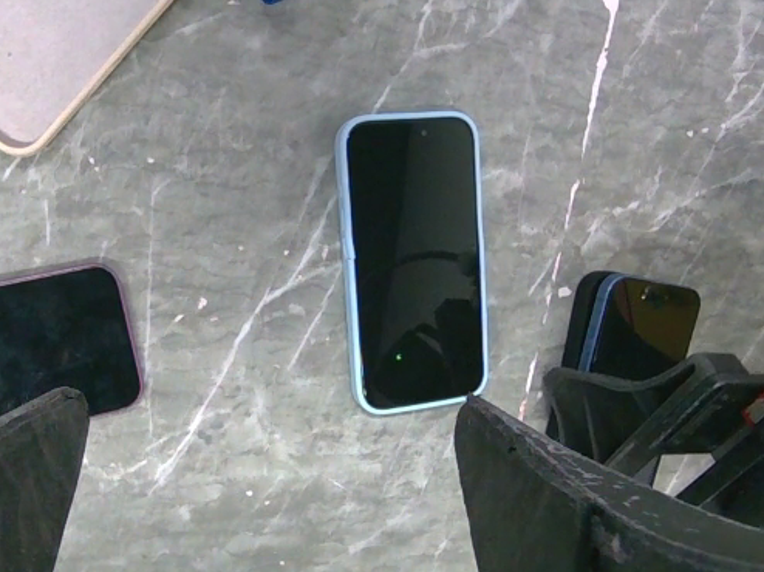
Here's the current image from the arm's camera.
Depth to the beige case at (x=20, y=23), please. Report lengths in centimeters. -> 29.0 centimeters
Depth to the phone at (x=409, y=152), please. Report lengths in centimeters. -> 33.3 centimeters
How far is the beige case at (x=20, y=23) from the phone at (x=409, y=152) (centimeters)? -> 18.8 centimeters
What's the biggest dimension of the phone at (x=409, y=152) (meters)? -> 0.152 meters
